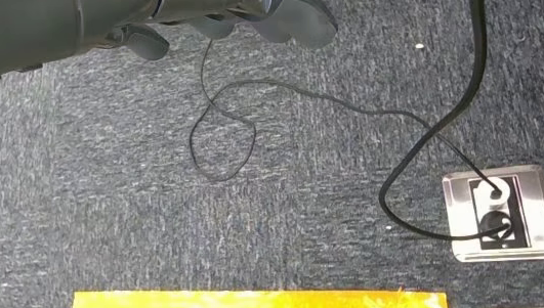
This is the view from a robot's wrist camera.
Let me know the depth of the dark grey carpet @ (194, 216). Answer in millimeters.
662

What is the depth value of pixel (369, 21)? Answer in millimeters.
663

How far away from the viewer does pixel (4, 196) sit? Answer in millimeters.
792

Find the depth of pixel (323, 146). Answer in millimeters.
633

Compute the norm of the vector from the dark grey carpet @ (194, 216) to pixel (369, 21). Answer in millimeters.
384

How much distance separates the camera from pixel (506, 93)? Answer in millimeters.
586

What's the z-distance of pixel (88, 90) from the camera? Answer in millimeters.
792

